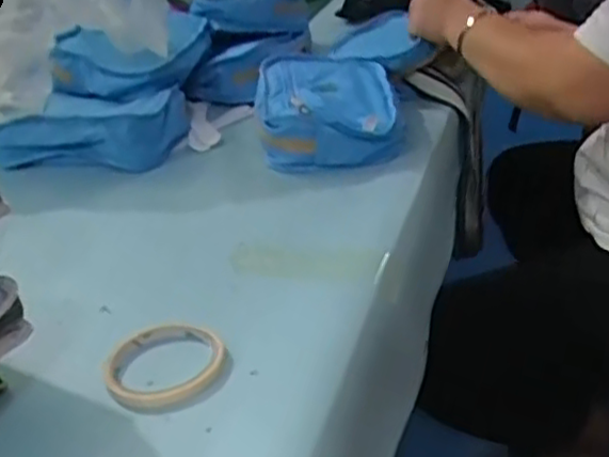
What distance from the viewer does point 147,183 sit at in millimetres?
810

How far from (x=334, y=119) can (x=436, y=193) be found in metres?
0.17

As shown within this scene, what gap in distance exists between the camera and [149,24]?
32.05 inches

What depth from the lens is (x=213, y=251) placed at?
0.69 m

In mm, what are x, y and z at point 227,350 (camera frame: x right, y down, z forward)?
(-59, 94, 572)

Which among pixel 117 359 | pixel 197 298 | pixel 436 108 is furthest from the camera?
pixel 436 108

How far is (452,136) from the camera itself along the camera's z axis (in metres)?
0.92

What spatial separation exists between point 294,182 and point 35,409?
1.146 feet

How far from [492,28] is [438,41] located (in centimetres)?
12.2

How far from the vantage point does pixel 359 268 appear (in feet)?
2.14

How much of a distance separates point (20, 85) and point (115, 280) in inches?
12.51

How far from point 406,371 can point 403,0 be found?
1.858 ft

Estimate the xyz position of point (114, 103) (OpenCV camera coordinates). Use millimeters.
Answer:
(-218, -144, 853)

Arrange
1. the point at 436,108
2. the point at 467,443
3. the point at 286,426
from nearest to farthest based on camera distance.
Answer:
the point at 286,426 → the point at 436,108 → the point at 467,443

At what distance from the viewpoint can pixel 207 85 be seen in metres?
0.94

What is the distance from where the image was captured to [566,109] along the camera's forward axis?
2.552 ft

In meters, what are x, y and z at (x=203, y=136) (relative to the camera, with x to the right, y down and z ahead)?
(-0.121, -0.111, 0.889)

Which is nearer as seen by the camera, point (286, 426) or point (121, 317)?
point (286, 426)

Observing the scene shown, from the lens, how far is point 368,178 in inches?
30.36

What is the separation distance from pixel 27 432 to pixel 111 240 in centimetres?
24.2

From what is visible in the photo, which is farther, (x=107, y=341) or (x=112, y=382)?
(x=107, y=341)

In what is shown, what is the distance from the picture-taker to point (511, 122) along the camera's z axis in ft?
3.82

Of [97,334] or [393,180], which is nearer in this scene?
[97,334]
